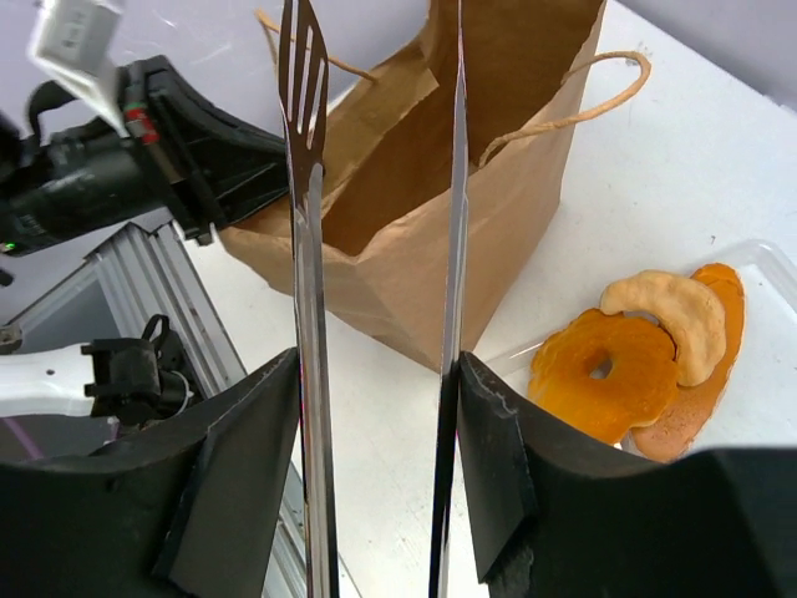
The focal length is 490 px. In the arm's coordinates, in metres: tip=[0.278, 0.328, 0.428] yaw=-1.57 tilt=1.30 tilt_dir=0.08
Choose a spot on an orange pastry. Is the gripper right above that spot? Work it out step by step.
Orange pastry: at (620, 401)
Where the gripper would land: (496, 469)
Offset right in the image ≈ 0.115 m
Offset up in the image ≈ 0.044 m
Image right, in the arm's axes = (cos(yaw), sin(yaw)) = (cos(-1.57), sin(-1.57)) = (0.001, -1.000)
Image up, in the arm's axes = (-sin(yaw), cos(yaw)) = (1.000, 0.001)
Move = offset right × image right + offset up × image up = 0.115 × (0.001, -1.000) + 0.044 × (1.000, 0.001) = (0.044, -0.115) m
New position = tip + move = (0.278, 0.328) + (0.044, -0.115) = (0.322, 0.213) m
Distance to move = √(0.044² + (-0.115)²) = 0.123 m
Lined up (within 0.02 m)? 0.123 ≥ 0.02, so no
